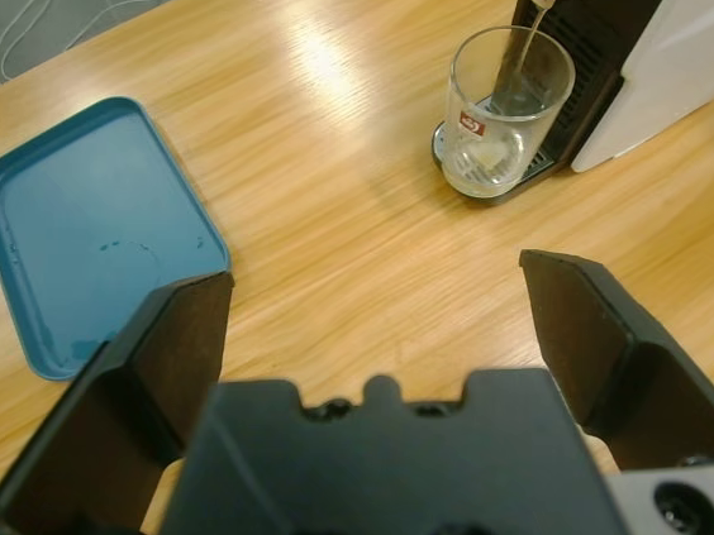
> Say the depth of pixel (353, 442).
roughly 4.7cm
> How far does the camera sit from pixel (444, 369)?
roughly 26.8cm
> For this image, determine the depth of pixel (20, 17).
roughly 170.3cm
> Give the depth of pixel (31, 233) relative to the camera.
roughly 34.6cm
> What's the camera's distance to pixel (541, 184)?
roughly 31.9cm
